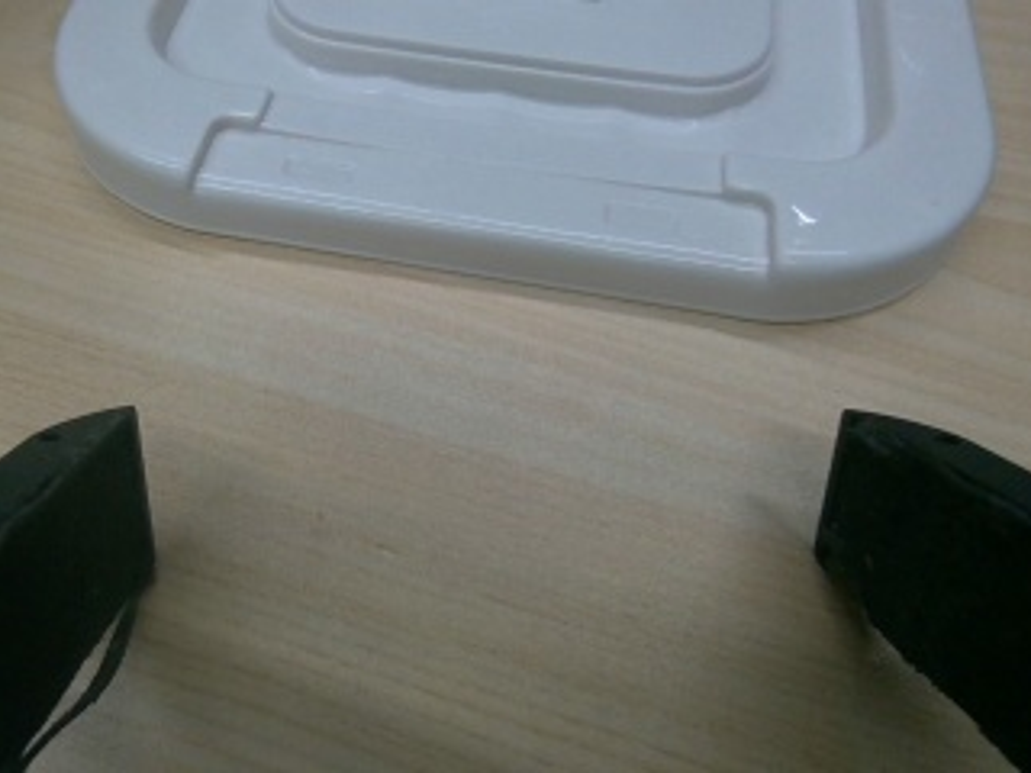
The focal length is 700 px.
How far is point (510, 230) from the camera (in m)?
0.111
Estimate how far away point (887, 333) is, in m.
0.113
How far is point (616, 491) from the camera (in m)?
0.101
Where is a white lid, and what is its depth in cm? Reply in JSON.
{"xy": [513, 130], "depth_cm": 13.0}
